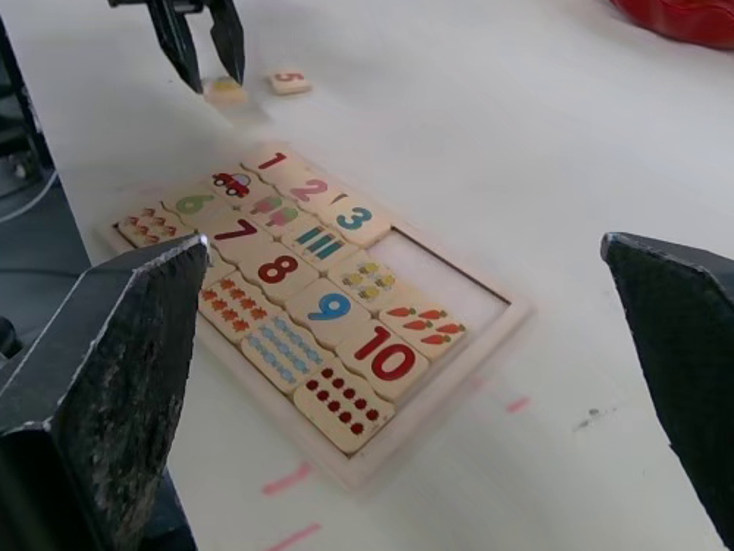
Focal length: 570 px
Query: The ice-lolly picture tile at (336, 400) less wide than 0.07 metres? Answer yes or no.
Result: yes
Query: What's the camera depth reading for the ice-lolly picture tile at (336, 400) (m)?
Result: It's 0.235 metres away.
